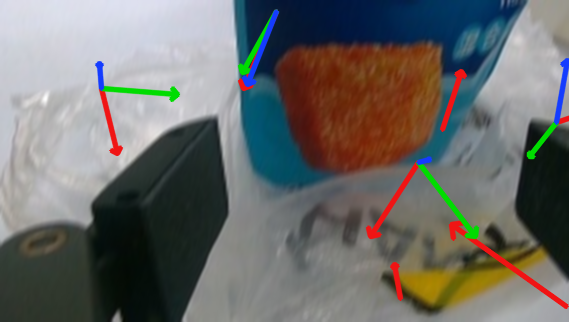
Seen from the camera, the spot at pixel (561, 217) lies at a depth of 8.6 cm.
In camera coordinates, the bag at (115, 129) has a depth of 25.4 cm.
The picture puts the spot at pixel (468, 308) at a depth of 21.3 cm.
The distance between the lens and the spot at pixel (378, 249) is 17.8 cm.
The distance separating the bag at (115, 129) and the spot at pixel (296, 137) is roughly 10.6 cm.
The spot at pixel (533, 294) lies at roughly 21.8 cm from the camera.
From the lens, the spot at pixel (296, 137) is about 21.2 cm away.
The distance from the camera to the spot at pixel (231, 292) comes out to 20.8 cm.
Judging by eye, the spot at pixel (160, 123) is 25.8 cm from the camera.
